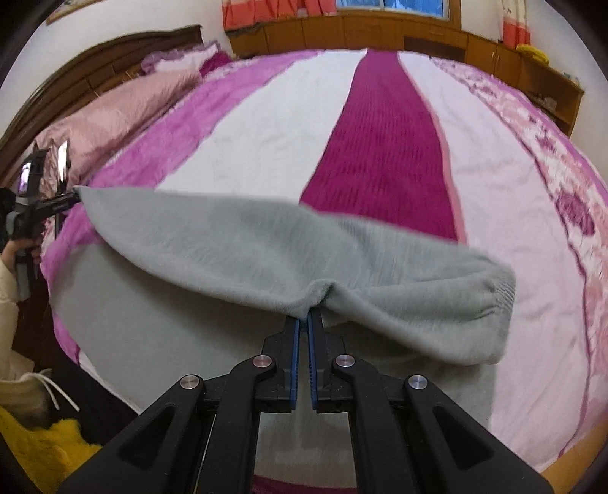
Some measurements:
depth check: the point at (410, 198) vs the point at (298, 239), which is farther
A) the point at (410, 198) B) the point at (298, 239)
A)
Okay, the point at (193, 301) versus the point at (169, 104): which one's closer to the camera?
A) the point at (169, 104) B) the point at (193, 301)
B)
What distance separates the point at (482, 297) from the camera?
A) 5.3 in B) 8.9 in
A)
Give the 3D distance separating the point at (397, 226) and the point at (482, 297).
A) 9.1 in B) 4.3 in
B)
